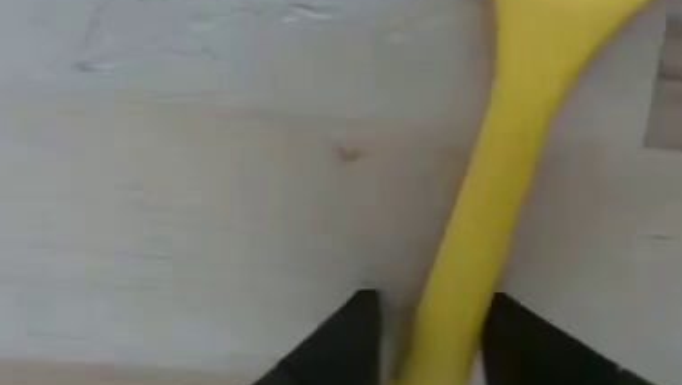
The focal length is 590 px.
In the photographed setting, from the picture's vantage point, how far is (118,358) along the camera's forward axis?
0.10 metres

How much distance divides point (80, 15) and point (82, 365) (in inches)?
2.26

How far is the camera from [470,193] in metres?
0.09

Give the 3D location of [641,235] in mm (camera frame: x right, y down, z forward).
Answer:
(50, 7, 94)

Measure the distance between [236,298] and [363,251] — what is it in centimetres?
2.3

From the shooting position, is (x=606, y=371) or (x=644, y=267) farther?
(x=644, y=267)

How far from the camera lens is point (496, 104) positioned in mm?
88

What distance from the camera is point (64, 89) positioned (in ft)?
0.31

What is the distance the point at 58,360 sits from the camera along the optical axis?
0.336 ft

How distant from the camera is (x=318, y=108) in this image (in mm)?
93

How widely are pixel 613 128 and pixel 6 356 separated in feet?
0.35

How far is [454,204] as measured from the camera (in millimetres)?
95

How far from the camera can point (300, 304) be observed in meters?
0.10

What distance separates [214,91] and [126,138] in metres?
0.02

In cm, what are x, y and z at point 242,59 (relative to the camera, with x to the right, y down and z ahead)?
(-1.5, -2.0, 9.2)

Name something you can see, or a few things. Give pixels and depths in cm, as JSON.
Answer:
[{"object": "yellow spoon", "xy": [530, 124], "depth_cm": 8.6}]

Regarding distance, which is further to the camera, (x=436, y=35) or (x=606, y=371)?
(x=436, y=35)
